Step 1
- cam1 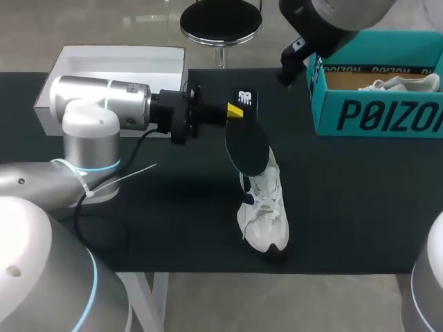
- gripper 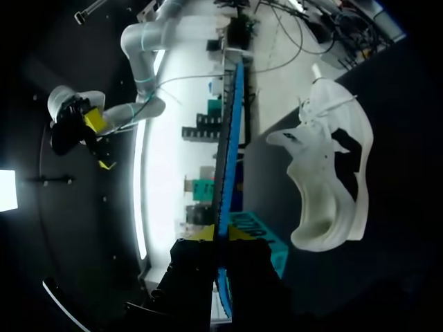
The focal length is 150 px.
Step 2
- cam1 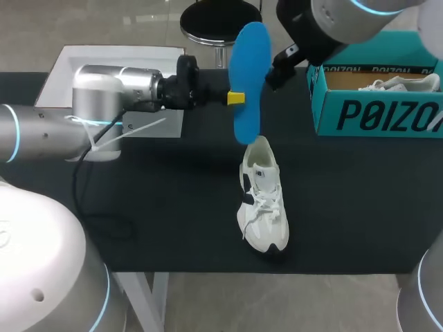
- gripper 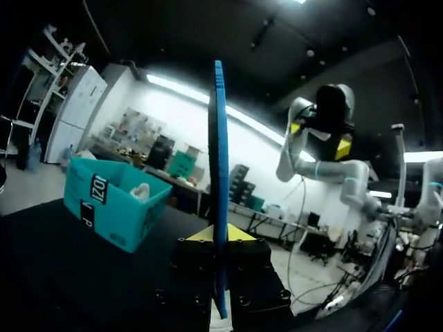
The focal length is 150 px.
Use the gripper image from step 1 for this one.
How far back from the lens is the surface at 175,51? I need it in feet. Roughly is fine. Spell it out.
Ten feet
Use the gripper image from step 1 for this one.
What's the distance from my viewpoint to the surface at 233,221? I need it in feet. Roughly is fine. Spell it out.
Two feet
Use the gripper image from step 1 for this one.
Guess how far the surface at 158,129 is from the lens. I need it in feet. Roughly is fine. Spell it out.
Ten feet
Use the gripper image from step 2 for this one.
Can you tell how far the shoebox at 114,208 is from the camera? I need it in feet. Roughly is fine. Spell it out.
One foot
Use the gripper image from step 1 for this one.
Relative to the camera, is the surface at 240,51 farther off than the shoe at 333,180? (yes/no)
Yes
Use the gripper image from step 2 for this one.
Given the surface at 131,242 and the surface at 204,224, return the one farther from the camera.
The surface at 204,224
